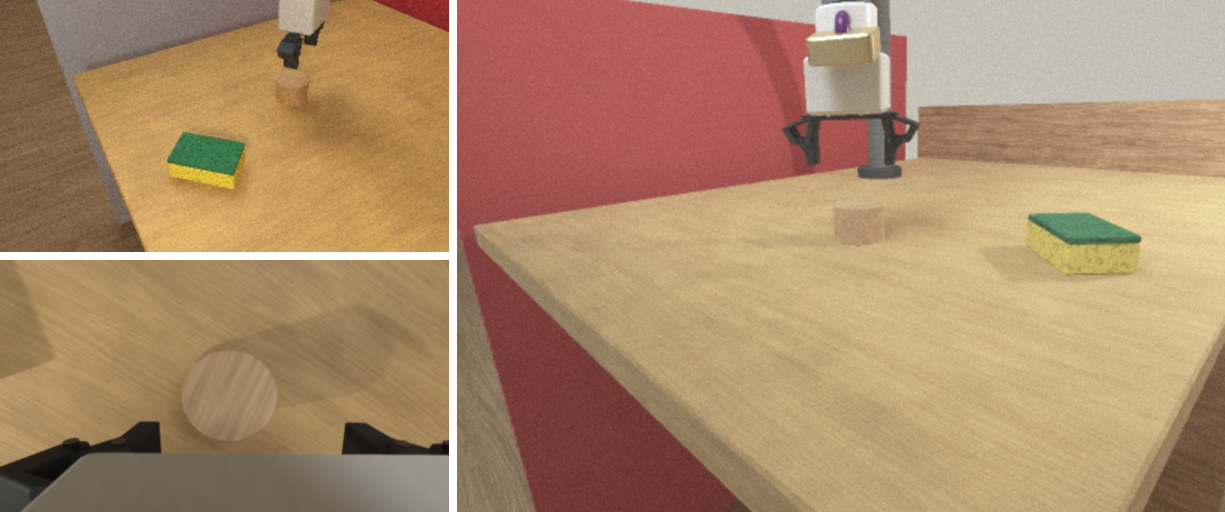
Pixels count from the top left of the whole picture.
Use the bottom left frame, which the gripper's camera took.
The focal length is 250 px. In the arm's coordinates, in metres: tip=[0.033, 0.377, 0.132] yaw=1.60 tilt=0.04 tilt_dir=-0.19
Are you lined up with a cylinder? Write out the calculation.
Cylinder: pixel (230, 393)
Going straight down, the gripper lands at: (245, 409)
Offset right in the image: about -0.010 m
Offset up in the image: about 0.010 m
Image right, in the arm's axes = (cos(yaw), sin(yaw)) = (cos(1.60), sin(1.60)) = (-0.029, 1.000)
Image up, in the arm's axes = (-sin(yaw), cos(yaw)) = (-1.000, -0.029)
Move = offset right * image right + offset up * image up = -0.010 * (-0.029, 1.000) + 0.010 * (-1.000, -0.029) = (-0.010, -0.010) m
New position = tip + move = (0.033, 0.377) + (-0.010, -0.010) = (0.023, 0.367) m
Length of the move = sqrt((-0.010)^2 + (-0.010)^2) = 0.014 m
Lined up (within 0.02 m)? 0.014 < 0.02, so yes
